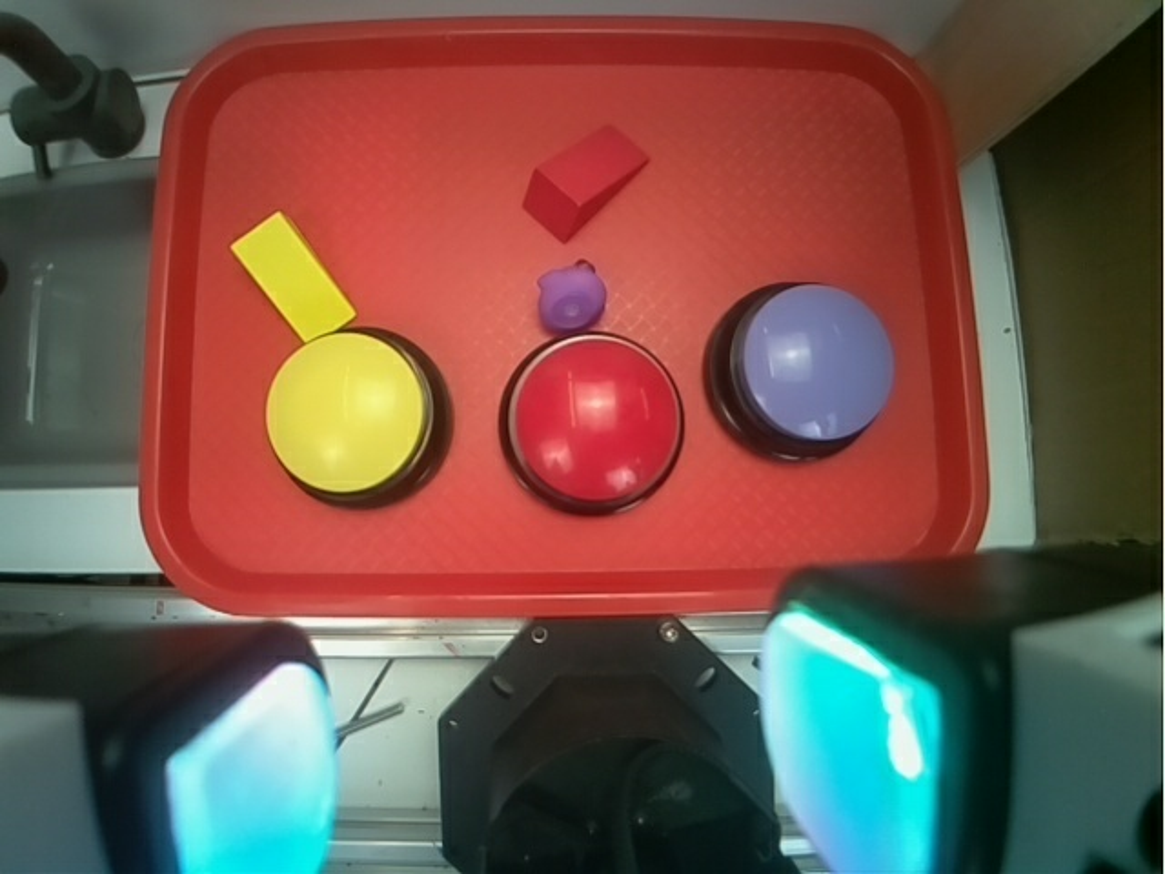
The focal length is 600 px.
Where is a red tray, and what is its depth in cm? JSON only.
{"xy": [201, 528], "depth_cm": 28.7}
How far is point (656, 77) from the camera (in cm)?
31.4
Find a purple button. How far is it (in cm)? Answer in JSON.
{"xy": [805, 368], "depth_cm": 26.4}
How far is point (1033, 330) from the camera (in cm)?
30.7
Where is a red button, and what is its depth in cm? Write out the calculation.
Location: (592, 423)
Opposite edges: (547, 348), (640, 499)
Size in pixels = √((640 − 547)² + (499 − 348)²) = 177 px
True size ≈ 7.9 cm
Depth = focal length × true size / size in pixels = 600 × 7.9 / 177 = 26.8 cm
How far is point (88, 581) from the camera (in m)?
0.290
